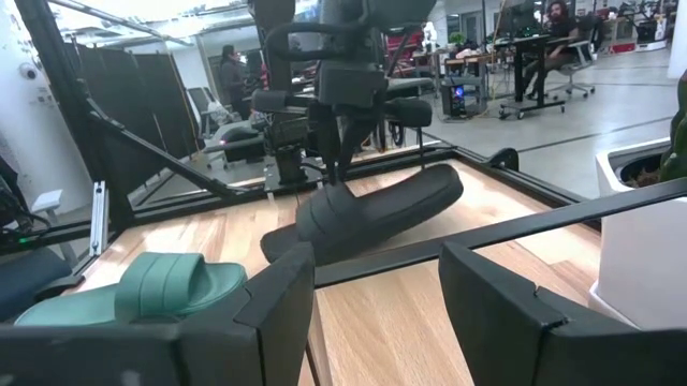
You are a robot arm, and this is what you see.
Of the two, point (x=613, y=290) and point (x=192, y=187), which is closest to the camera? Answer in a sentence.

Measured from the camera, the closer of point (x=613, y=290) and point (x=192, y=187) is point (x=613, y=290).

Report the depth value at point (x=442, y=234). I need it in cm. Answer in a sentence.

From the viewpoint of this photo, point (x=442, y=234) is 48.6 cm away.

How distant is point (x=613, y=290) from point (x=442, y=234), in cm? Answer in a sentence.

Measured in 3D, the distance from point (x=442, y=234) to point (x=613, y=290) is 22.2 cm.

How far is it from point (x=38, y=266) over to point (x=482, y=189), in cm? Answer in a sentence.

In the real scene, point (x=38, y=266) and point (x=482, y=189) are separated by 77.2 cm, point to point.

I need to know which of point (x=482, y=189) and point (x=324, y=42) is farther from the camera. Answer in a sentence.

Given point (x=482, y=189) and point (x=324, y=42), the farther one from the lens is point (x=482, y=189).

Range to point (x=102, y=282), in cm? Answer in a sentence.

Point (x=102, y=282) lies at roughly 51.8 cm from the camera.

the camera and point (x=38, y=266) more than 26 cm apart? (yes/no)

Yes.

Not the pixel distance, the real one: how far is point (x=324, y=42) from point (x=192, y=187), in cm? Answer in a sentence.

Between point (x=324, y=42) and point (x=192, y=187), the distance is 59.8 cm.

